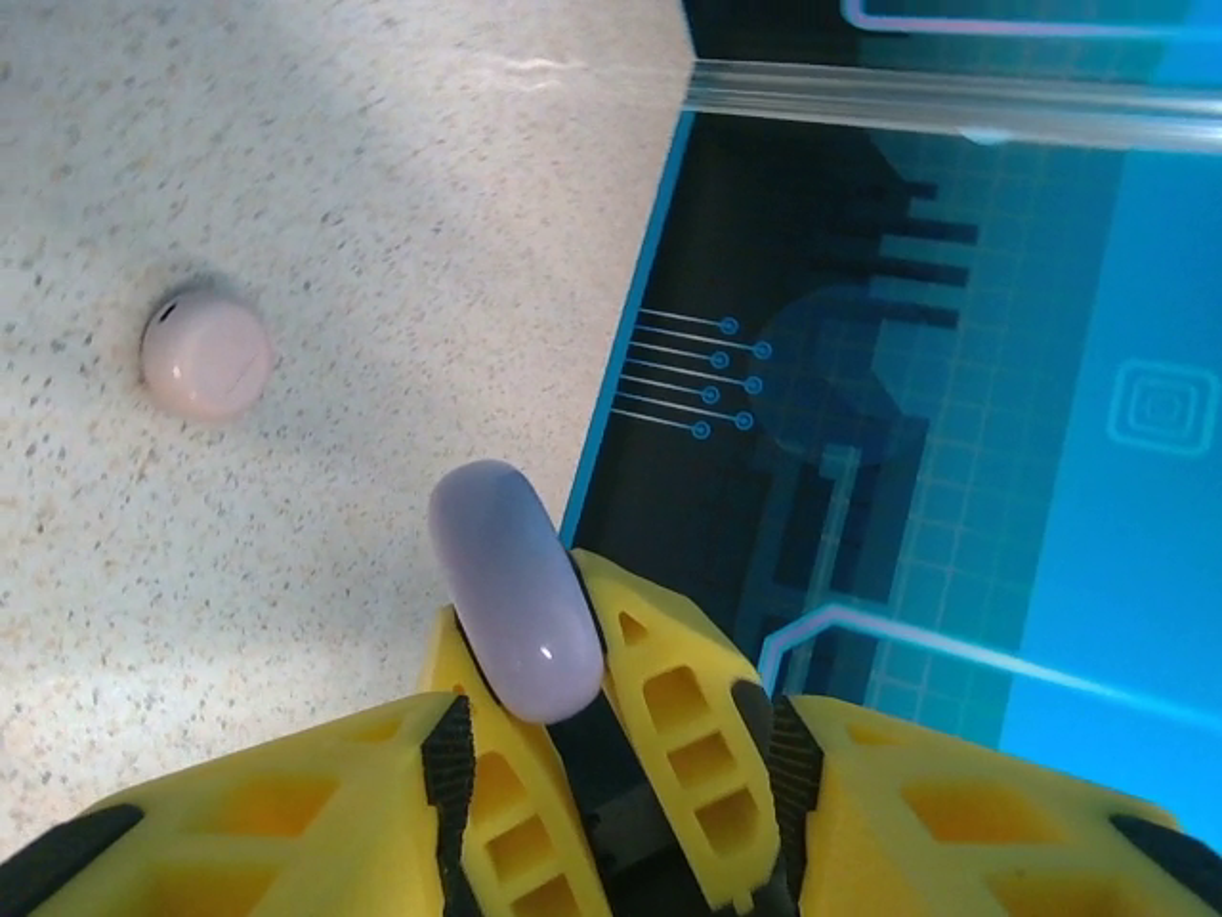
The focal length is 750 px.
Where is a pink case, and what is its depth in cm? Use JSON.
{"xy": [205, 356], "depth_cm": 26.5}
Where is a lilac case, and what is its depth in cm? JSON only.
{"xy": [516, 597], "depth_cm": 11.6}
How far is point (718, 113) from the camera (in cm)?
79.5
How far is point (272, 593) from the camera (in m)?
0.352
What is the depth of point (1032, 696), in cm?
61.5
